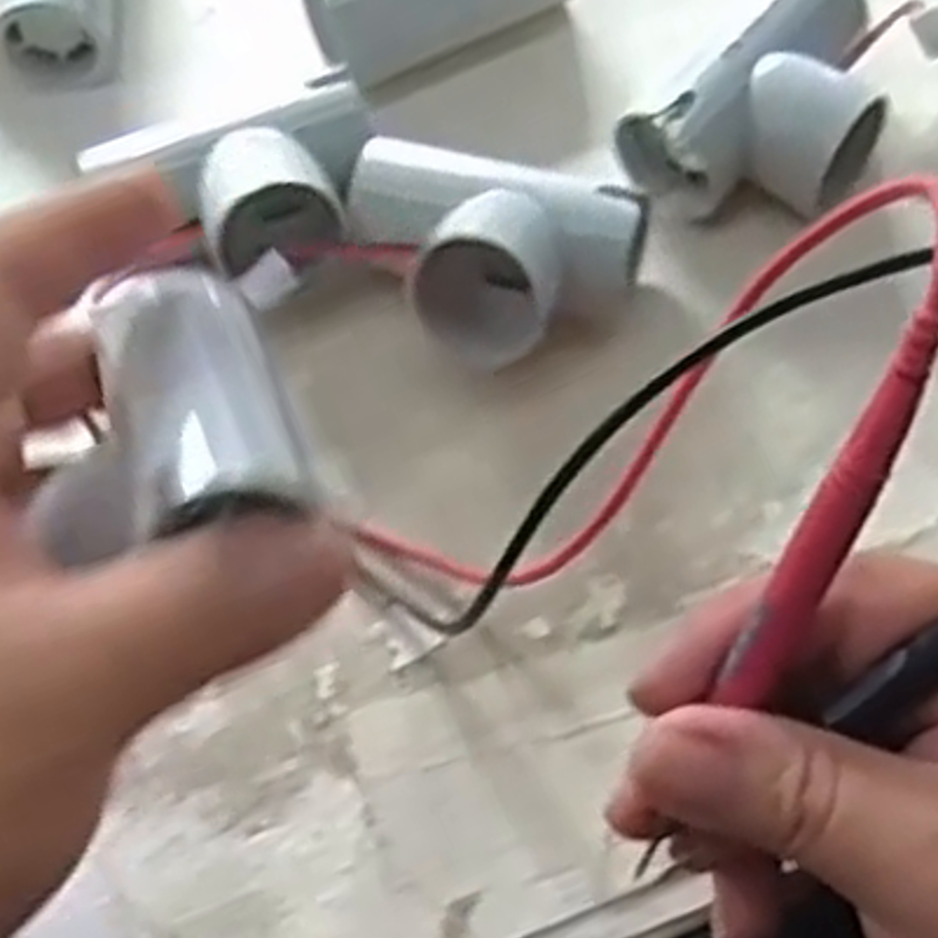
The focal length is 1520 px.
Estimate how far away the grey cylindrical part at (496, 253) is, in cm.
39.0
